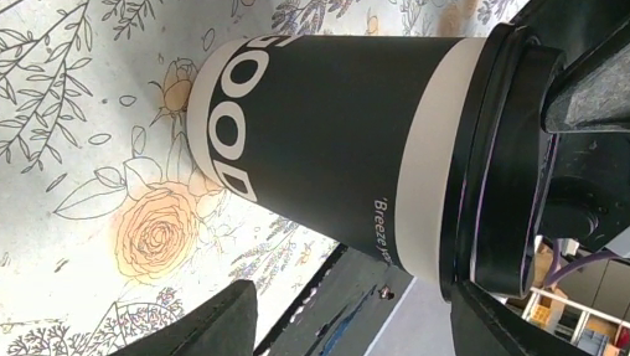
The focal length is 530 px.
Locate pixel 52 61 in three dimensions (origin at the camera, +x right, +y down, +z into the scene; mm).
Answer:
(-73, -32, 159)

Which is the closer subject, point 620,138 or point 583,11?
point 583,11

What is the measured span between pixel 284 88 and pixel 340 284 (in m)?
0.196

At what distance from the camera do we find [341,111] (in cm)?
16.5

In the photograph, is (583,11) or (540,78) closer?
(540,78)

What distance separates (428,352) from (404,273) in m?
0.198

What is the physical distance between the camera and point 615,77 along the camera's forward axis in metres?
0.166

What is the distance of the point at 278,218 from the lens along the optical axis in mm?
272

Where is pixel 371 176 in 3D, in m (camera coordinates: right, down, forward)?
(0.017, 0.000, 0.158)

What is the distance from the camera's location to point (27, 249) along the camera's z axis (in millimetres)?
168

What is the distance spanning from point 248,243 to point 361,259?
124 millimetres

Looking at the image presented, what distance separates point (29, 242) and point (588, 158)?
337 mm

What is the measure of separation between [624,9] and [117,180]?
200mm

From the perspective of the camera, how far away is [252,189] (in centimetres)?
19.6

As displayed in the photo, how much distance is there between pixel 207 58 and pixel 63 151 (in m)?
0.063

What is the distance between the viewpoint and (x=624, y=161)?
1.165ft

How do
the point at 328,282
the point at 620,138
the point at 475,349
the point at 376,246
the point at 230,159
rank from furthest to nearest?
1. the point at 620,138
2. the point at 328,282
3. the point at 230,159
4. the point at 376,246
5. the point at 475,349

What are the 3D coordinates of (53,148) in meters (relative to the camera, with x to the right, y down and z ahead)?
(-0.077, -0.008, 0.166)

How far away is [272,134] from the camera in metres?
0.180

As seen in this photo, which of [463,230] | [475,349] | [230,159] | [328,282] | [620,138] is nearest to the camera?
[475,349]

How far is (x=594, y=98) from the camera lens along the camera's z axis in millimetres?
169

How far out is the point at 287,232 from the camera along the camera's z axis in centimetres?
28.1
